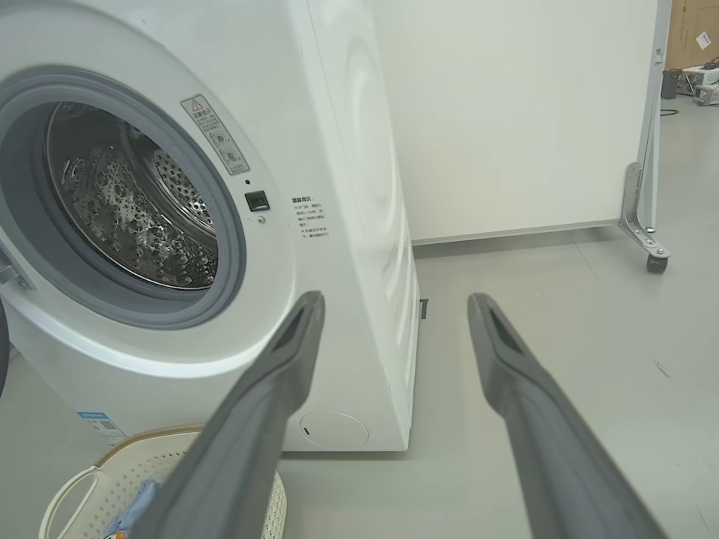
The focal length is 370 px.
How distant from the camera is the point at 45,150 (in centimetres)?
46.8

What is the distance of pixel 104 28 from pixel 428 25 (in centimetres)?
66.3

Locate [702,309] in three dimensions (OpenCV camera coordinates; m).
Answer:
(0.690, 0.081, 0.690)

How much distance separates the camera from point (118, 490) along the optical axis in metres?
0.538

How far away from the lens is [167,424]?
1.995 ft

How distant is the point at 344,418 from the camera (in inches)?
20.88

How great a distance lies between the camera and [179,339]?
518 millimetres

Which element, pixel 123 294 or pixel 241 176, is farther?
pixel 123 294

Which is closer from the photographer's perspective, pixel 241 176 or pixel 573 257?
pixel 241 176

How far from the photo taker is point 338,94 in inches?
14.66

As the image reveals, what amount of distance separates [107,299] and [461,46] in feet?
2.658

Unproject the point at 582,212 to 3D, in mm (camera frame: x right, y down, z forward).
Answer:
(581, -151, 928)

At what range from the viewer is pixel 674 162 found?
1.319 metres

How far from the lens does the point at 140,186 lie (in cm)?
72.7

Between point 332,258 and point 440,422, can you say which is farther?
point 440,422

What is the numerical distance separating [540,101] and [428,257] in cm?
50.5

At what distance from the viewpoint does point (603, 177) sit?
2.877ft

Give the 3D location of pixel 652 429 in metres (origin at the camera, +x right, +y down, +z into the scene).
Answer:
(0.441, 0.242, 0.523)

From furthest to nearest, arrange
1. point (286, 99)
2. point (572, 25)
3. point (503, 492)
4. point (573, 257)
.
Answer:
1. point (573, 257)
2. point (572, 25)
3. point (503, 492)
4. point (286, 99)

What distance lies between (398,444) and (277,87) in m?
0.498

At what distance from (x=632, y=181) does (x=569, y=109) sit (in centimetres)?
25.5

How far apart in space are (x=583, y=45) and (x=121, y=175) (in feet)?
3.164

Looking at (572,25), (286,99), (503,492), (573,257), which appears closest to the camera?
(286,99)
